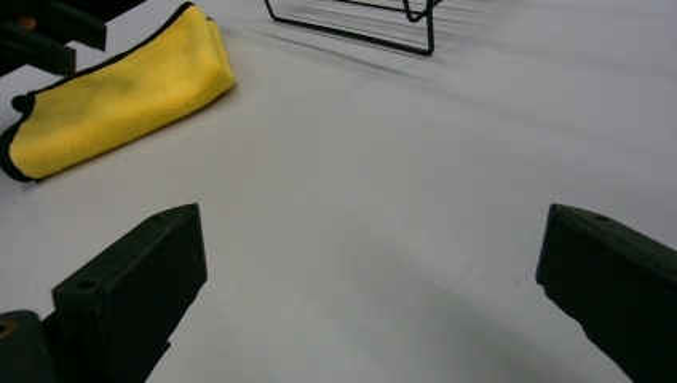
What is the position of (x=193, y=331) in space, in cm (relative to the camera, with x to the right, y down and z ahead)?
(-6.7, 6.6, 16.2)

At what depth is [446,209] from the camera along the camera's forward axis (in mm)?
170

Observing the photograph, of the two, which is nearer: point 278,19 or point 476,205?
point 476,205

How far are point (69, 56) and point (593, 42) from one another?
1.186ft

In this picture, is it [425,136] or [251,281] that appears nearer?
[251,281]

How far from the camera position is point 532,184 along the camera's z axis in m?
0.167

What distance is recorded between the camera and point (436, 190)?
0.585ft

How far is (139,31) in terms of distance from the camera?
45.8 cm

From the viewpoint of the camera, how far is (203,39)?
1.004 feet

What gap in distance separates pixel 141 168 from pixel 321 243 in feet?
0.545

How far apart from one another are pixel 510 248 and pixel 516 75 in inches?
4.98

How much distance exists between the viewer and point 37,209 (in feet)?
0.846

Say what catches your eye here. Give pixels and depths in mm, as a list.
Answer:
- cloth (120, 96): 293 mm

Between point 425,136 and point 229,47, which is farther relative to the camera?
point 229,47

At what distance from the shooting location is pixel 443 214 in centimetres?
16.8

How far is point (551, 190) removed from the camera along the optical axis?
162 millimetres

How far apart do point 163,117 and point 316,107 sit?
0.128 metres

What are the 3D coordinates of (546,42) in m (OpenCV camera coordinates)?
(0.141, -0.101, 0.233)
